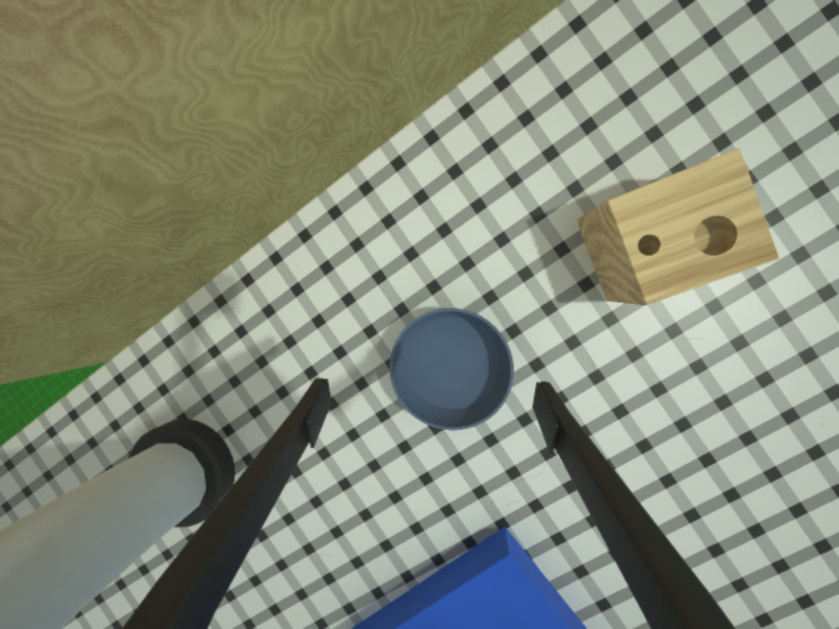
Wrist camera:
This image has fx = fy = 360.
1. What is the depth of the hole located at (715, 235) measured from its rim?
1.2cm
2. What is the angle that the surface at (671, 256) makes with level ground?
0°
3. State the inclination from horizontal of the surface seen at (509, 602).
0°
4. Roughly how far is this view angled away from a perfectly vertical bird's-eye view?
9°
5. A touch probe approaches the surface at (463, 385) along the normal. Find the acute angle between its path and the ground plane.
90°
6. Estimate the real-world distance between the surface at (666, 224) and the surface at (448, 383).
17.5cm
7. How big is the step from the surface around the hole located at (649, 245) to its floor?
1.4cm
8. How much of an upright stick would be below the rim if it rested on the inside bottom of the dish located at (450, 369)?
2.2cm
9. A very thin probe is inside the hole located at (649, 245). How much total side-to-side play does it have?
1.2cm
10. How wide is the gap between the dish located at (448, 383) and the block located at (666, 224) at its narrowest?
7.9cm
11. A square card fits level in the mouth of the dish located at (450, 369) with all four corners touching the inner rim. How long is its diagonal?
8.5cm
